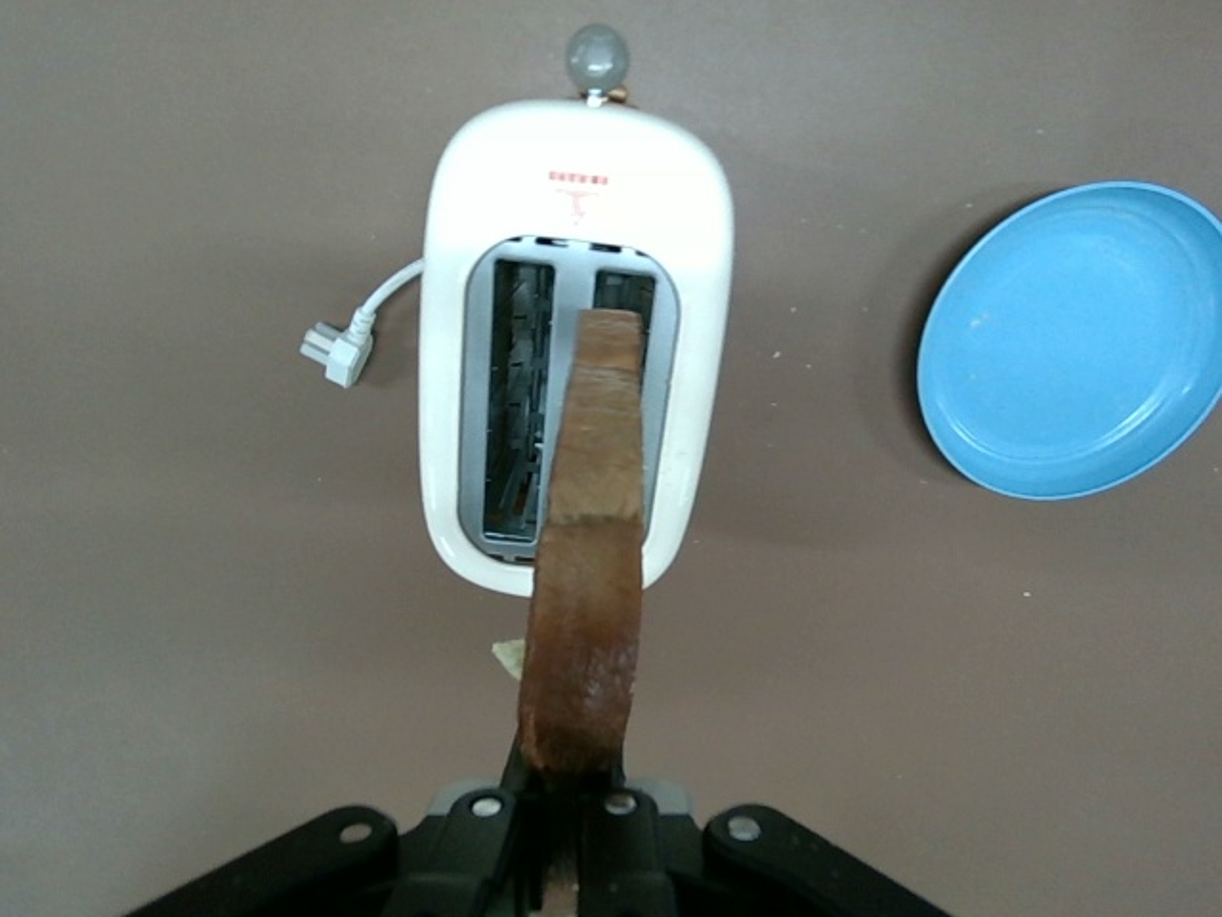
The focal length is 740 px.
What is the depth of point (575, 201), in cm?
28.7
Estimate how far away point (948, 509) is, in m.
0.52
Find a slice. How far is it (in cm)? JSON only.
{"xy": [589, 554], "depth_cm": 12.4}
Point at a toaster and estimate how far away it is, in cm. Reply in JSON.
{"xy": [459, 287], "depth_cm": 30.1}
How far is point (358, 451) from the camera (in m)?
0.50
